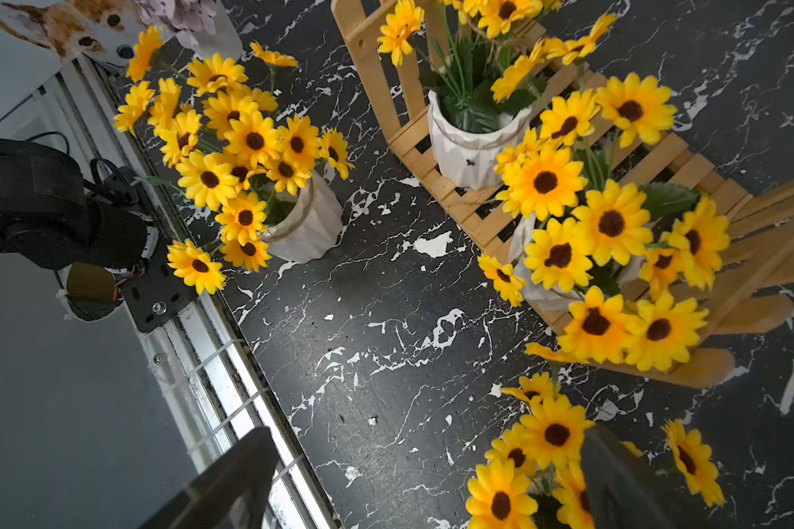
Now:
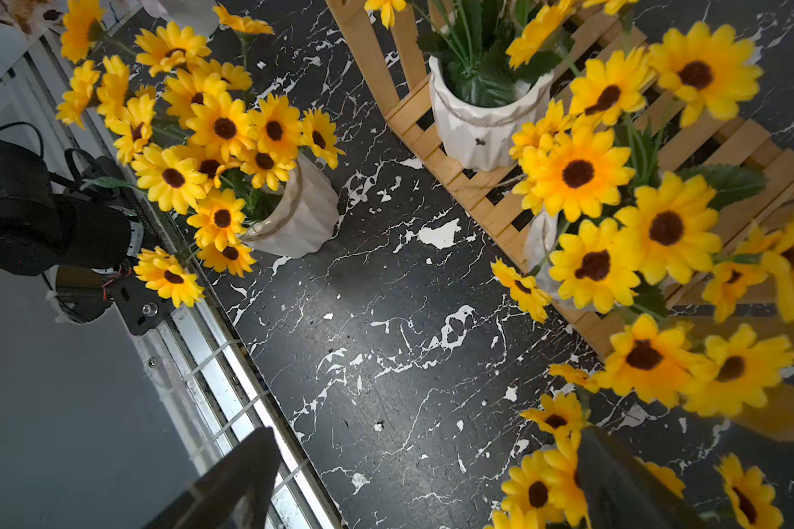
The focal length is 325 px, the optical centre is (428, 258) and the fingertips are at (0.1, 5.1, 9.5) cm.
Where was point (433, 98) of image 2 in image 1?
[431, 125]
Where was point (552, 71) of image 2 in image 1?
[530, 106]
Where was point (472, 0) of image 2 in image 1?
[464, 48]
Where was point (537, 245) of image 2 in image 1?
[518, 249]
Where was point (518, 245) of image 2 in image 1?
[503, 255]
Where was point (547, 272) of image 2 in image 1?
[523, 263]
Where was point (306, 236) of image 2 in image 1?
[314, 241]
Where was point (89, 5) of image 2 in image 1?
[153, 37]
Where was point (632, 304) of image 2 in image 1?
[588, 285]
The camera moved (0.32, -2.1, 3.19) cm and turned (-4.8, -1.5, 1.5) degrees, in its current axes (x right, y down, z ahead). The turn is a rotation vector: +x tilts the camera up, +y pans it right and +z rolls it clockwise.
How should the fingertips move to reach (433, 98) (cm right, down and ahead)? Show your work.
In image 1: (431, 125)
Lens distortion: small
Corrected for the turn = (431, 125) rotated by (4.8, 1.5, -1.5) degrees = (436, 92)
Shift in y = 92 − 98 = -6 px, too small to triangulate
Depth ≈ 24.5 cm
Right of the camera ≈ 0.5 cm
Down from the camera ≈ -11.3 cm
From the fingertips = (right, down, depth) − fingertips = (0.5, -11.3, 24.5) − (0.1, 5.1, 9.5) = (0.4, -16.4, 15.0) cm
Between the fingers? no
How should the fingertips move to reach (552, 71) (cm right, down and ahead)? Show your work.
In image 1: (530, 106)
Lens distortion: small
Corrected for the turn = (530, 106) rotated by (4.8, 1.5, -1.5) degrees = (540, 67)
Shift in x = 540 − 552 = -12 px
Pixels from centre = 540 − 428 = 112 px
Depth = (focal length × move right − pixels from centre × move ahead) ÷ shift = (325 × 0.32 − 112 × 3.19) ÷ (-12) = (104 − 357.28) ÷ (-12) = -253.28 ÷ (-12) = 21.1 cm
Right of the camera ≈ 8.1 cm
Down from the camera ≈ -11.4 cm
From the fingertips = (right, down, depth) − fingertips = (8.1, -11.4, 21.1) − (0.1, 5.1, 9.5) = (8.0, -16.5, 11.6) cm
Between the fingers? no
